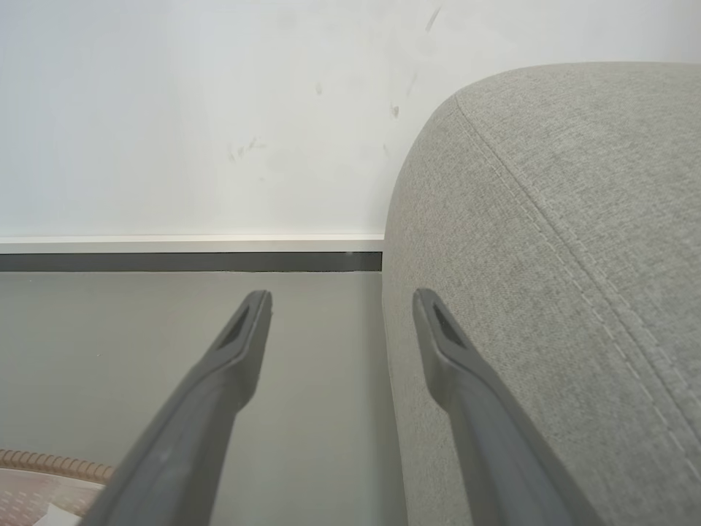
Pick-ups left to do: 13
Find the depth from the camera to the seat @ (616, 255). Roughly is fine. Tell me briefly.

Depth: 11 centimetres.

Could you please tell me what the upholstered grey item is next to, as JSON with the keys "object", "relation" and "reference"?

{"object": "upholstered grey item", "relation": "next to", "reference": "white wall"}

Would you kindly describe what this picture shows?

Two grey gripper fingers reach over a plain grey floor beside a rounded grey fabric piece of furniture, with a scuffed white wall behind and the edge of a pinkish item with a brown rim in the lower left corner.

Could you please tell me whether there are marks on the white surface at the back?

Yes, there are some.

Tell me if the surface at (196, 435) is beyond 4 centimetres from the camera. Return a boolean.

true

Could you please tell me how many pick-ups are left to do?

There are 13 pick-ups left to do.

